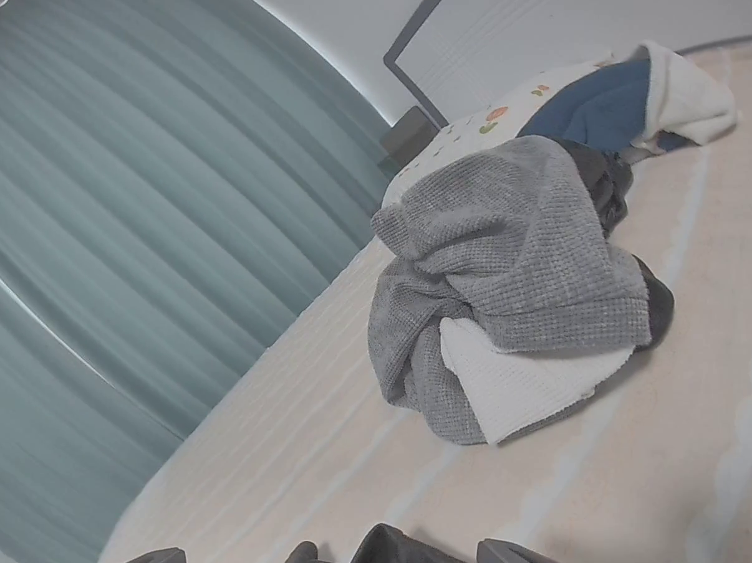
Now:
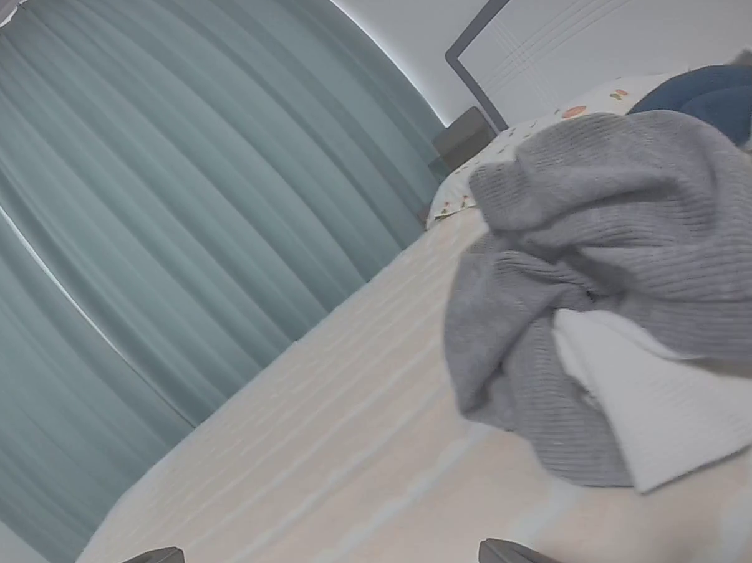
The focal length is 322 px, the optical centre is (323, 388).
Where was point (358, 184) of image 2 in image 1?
[312, 191]
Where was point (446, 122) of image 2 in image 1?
[391, 122]
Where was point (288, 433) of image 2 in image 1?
[266, 433]
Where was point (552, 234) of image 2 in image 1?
[427, 265]
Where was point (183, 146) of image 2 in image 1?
[142, 172]
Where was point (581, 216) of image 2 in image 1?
[443, 253]
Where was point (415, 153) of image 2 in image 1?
[365, 155]
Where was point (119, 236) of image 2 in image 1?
[90, 266]
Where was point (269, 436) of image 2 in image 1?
[251, 437]
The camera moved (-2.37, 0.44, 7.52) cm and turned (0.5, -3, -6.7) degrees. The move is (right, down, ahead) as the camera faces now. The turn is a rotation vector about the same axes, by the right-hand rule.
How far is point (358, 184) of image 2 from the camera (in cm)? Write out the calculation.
Same point in image 1: (312, 191)
Lens distortion: too large to triangulate
Depth ≈ 117.1 cm
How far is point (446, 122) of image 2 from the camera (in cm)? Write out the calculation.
Same point in image 1: (391, 122)
Lens distortion: too large to triangulate
Depth ≈ 105.7 cm
